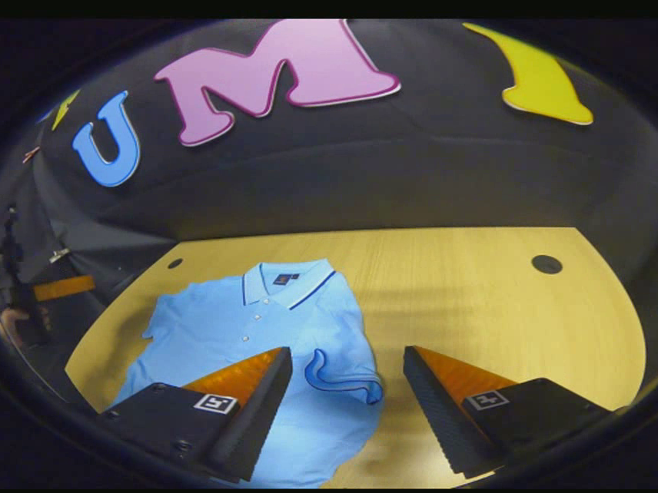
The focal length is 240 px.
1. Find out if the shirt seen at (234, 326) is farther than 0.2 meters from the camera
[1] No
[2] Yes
2
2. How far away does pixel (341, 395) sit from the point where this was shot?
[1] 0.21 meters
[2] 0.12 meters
1
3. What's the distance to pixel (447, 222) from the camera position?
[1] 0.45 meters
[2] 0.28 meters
1
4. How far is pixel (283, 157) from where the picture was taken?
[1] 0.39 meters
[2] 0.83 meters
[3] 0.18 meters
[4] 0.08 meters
1
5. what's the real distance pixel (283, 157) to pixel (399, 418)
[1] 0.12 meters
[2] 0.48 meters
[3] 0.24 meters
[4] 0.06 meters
2
